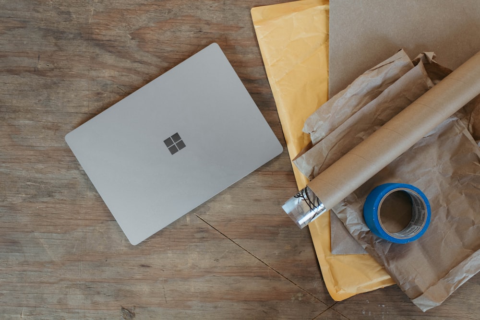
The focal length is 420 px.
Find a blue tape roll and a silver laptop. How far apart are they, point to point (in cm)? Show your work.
Blue tape roll: pixel (416, 213), depth ~ 68.6 cm
Silver laptop: pixel (173, 143), depth ~ 73.2 cm
Difference across the image ~ 42.1 cm
Depth difference = 73.2 - 68.6 = 4.6 cm
Total distance = sqrt(difference across the image**2 + depth difference**2) = sqrt(42.1**2 + 4.6**2) = 42.4 cm
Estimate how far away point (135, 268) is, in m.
0.744
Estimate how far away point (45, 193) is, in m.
0.746
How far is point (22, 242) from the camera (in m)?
0.742
